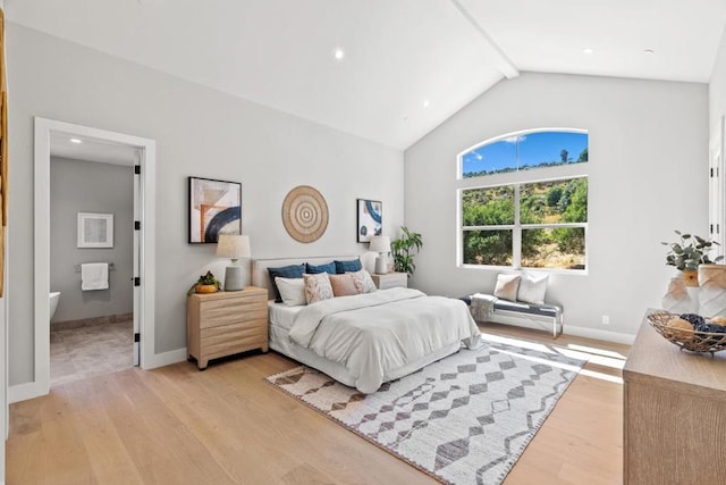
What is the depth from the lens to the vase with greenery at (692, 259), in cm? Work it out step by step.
Edge pixels: (662, 242), (699, 283)
True span across the view ≈ 28.3 cm
Span in pixels = √((699 − 662)² + (283 − 242)²) = 55 px
Focal length ≈ 350 px
Depth = focal length × true span / span in pixels = 350 × 28.3 / 55 = 180.1 cm
